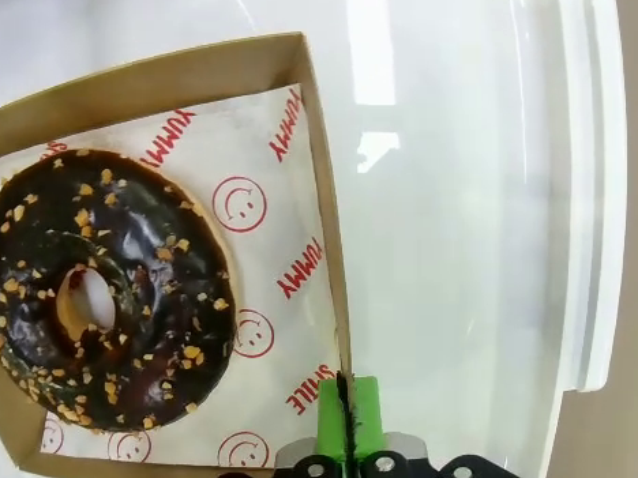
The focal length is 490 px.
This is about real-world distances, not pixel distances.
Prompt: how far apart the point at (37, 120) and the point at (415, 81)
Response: 117 millimeters

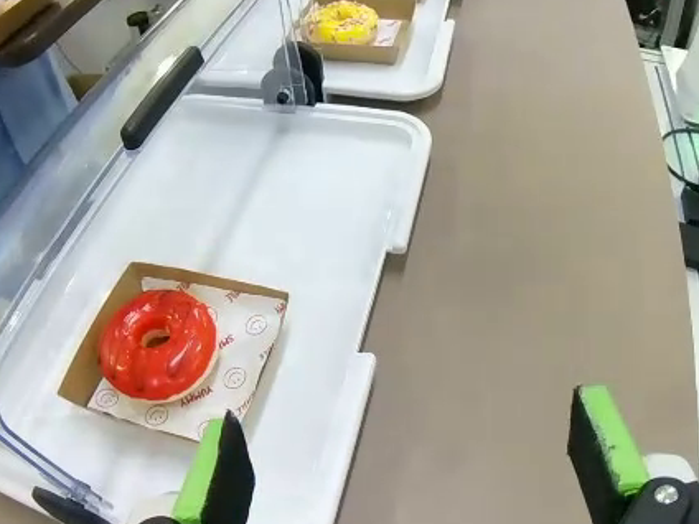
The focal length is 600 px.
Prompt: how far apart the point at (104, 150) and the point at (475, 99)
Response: 451 millimeters

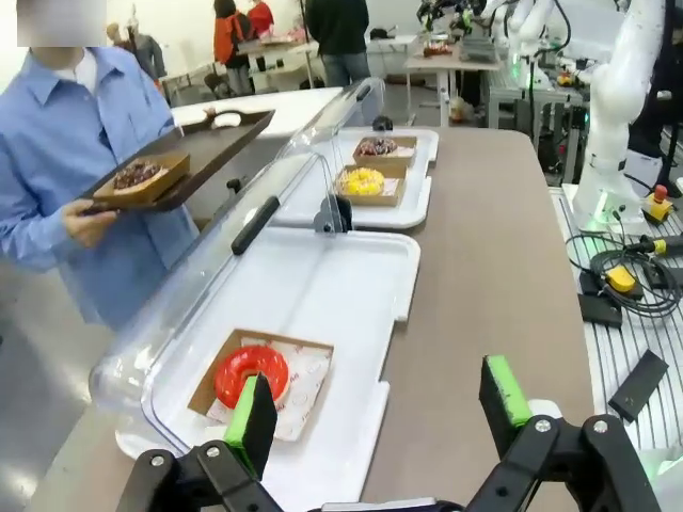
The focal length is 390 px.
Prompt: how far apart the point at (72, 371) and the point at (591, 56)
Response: 3573 millimeters

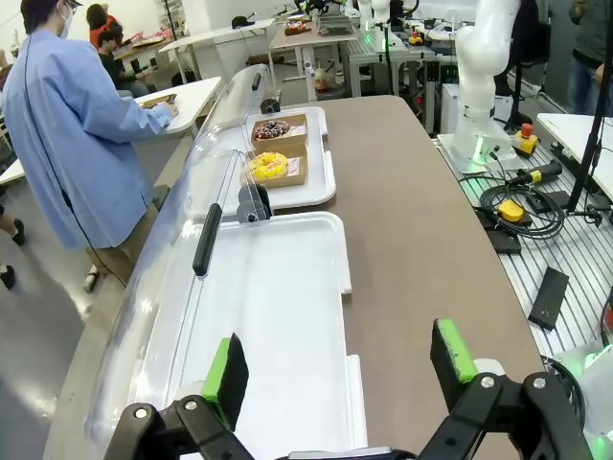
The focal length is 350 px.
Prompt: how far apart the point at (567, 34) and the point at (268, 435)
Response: 4040 millimeters

